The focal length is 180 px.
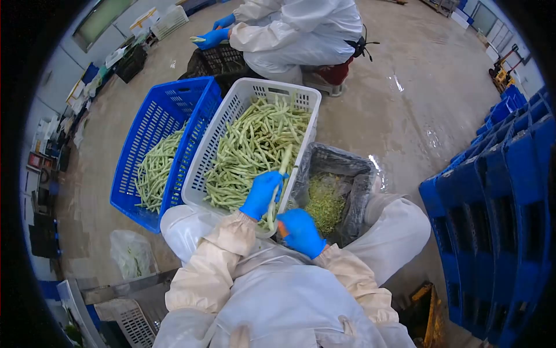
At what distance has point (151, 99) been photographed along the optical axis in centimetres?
61.5

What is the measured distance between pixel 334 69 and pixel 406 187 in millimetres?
689

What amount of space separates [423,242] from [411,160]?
1.959 ft

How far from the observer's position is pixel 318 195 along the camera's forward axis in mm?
782

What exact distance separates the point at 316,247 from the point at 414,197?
0.675 meters

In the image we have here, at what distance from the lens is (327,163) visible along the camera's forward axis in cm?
74.6

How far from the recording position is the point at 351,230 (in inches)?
23.76

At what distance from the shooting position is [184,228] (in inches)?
16.24

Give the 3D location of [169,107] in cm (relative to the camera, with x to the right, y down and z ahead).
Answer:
(-69.0, -44.1, 75.8)

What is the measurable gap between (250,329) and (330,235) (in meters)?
0.645

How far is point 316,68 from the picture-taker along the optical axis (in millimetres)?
725

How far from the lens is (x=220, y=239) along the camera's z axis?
32.7 centimetres

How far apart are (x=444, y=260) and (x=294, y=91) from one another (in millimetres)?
1108

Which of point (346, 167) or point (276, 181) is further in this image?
point (346, 167)

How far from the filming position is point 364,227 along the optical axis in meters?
0.584

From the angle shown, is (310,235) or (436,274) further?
(436,274)

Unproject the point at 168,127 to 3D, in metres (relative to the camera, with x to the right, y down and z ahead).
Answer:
(-0.715, -0.336, 0.808)

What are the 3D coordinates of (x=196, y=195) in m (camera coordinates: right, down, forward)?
(-0.374, 0.039, 0.629)

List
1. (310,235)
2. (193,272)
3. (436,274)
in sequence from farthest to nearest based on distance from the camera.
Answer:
(436,274) > (310,235) > (193,272)

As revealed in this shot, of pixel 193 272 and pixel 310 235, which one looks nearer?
pixel 193 272

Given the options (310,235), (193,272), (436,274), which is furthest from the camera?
(436,274)

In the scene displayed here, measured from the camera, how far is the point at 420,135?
2.524 ft

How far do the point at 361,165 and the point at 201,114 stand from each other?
675 millimetres
